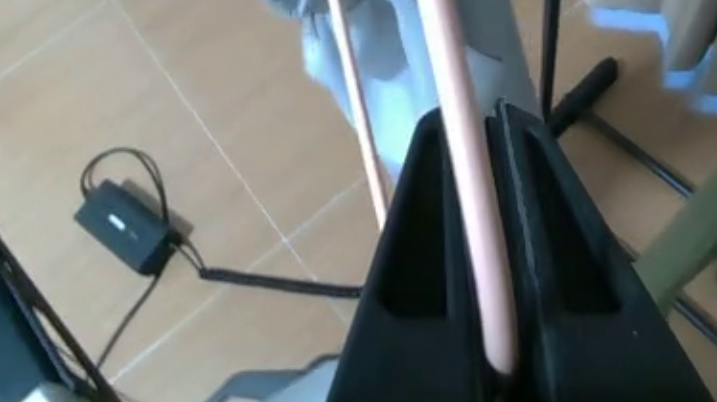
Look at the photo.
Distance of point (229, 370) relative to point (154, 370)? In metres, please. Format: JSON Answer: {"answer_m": 0.16}
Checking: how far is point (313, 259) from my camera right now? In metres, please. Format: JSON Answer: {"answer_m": 1.21}
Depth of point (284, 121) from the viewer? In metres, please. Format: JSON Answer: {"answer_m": 1.32}
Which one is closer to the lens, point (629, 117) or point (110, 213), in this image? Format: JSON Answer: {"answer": "point (629, 117)"}
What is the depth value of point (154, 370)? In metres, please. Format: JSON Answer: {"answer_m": 1.25}
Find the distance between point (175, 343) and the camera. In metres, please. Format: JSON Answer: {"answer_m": 1.25}
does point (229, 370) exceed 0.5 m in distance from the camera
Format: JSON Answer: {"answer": true}
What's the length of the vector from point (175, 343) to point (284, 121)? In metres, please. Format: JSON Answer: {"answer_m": 0.48}
